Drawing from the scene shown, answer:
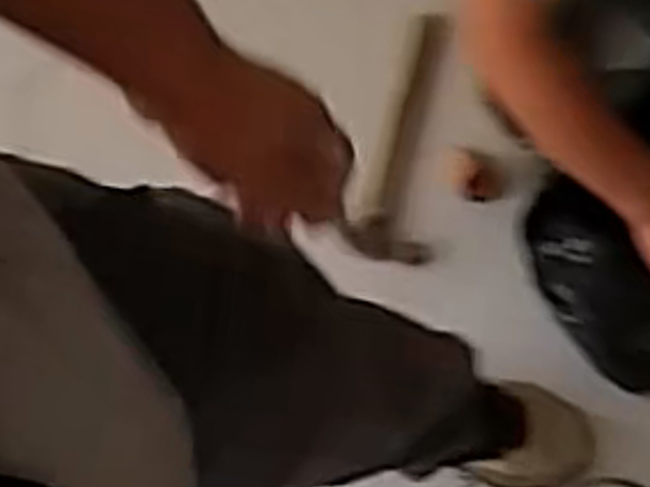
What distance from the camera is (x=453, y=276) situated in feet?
5.081

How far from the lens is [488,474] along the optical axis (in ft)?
4.690

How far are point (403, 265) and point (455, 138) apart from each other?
0.168m

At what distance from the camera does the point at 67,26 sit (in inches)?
25.61

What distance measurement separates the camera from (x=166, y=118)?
0.705 meters

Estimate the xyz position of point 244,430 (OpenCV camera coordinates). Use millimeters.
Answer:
(-48, 113, 801)

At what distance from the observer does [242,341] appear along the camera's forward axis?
2.603 feet

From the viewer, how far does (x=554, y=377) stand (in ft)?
4.854

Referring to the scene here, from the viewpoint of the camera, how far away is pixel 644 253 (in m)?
1.341

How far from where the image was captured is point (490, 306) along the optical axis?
1524 mm

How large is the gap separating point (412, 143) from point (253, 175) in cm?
90.0

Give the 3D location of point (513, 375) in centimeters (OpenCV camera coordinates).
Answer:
(21.6, 15.2, 149.0)

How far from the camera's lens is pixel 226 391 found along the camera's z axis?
2.616 feet

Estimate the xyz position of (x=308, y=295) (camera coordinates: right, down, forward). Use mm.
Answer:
(-9, 31, 792)

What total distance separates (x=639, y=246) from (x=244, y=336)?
0.669 m

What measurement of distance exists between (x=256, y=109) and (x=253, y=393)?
0.601ft
